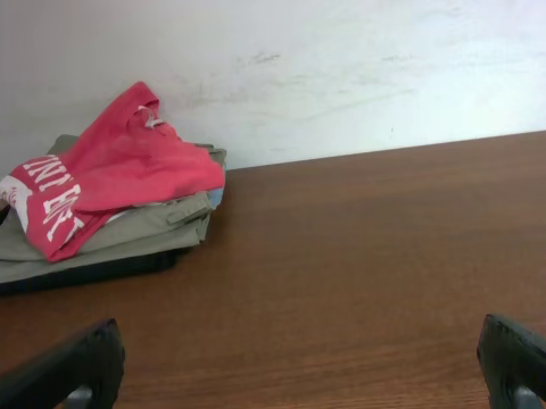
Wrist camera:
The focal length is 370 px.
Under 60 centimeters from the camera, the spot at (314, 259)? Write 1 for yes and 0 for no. 1
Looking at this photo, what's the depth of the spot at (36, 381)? 6.9 centimeters.
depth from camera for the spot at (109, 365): 9.2 centimeters.
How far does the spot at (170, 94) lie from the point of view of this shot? 59.2 centimeters.
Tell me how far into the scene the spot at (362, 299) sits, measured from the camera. 33.0 centimeters.
